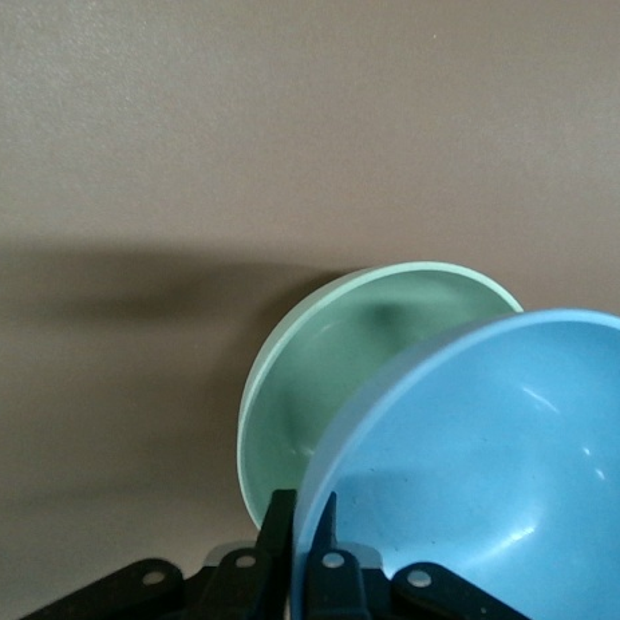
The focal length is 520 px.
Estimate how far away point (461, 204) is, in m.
0.250
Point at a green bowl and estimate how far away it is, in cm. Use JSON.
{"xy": [371, 314], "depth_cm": 22.3}
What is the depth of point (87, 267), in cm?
19.8
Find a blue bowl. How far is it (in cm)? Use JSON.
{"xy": [537, 454], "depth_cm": 17.7}
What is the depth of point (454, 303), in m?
0.212
